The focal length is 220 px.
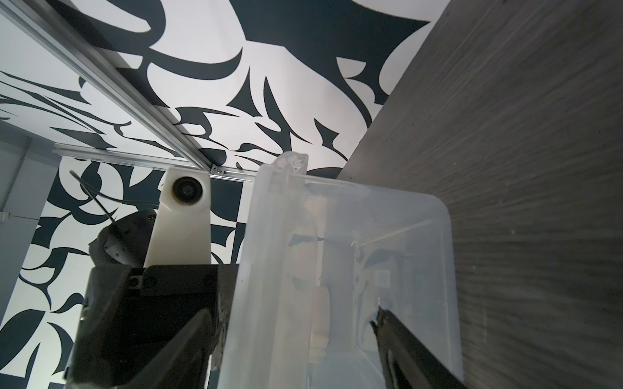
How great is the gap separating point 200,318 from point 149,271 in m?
0.09

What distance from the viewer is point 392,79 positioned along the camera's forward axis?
28.5cm

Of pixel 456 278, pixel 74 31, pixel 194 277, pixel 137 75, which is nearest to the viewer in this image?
pixel 456 278

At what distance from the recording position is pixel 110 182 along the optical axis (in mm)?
733

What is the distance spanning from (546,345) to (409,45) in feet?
0.86

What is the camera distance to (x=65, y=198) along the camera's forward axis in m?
0.71

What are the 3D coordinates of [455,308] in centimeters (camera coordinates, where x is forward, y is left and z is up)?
(11.0, -7.8, -5.3)

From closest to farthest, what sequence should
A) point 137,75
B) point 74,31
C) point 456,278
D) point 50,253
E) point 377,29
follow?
point 456,278, point 377,29, point 74,31, point 137,75, point 50,253

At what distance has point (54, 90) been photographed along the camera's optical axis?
0.42 meters

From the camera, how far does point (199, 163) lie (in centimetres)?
63.1

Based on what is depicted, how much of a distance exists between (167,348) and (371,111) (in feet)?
1.21

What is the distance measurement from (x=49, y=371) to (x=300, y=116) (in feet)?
3.09

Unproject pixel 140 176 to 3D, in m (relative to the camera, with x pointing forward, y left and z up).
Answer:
(0.740, 0.548, 0.064)

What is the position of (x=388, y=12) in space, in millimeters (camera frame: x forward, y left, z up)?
(209, -84, 165)

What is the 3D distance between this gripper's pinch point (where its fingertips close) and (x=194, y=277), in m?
0.10

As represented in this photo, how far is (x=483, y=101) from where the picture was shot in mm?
109

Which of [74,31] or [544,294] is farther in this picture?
[74,31]

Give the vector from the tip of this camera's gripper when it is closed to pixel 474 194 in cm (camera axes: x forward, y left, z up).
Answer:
(1.2, -8.4, 5.2)

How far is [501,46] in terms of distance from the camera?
10.2 cm

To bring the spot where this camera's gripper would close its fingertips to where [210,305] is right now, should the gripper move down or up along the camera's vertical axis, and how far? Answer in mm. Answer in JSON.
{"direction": "down", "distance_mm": 24}

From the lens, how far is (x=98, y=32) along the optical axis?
0.932 ft

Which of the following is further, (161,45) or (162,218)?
(161,45)

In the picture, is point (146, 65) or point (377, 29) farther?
point (146, 65)

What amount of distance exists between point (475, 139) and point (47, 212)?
1077mm

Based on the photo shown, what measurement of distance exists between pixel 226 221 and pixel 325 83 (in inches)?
21.52

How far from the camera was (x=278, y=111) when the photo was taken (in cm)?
40.2

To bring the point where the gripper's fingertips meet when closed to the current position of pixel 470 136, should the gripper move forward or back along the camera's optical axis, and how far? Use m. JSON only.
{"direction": "forward", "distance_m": 0.020}
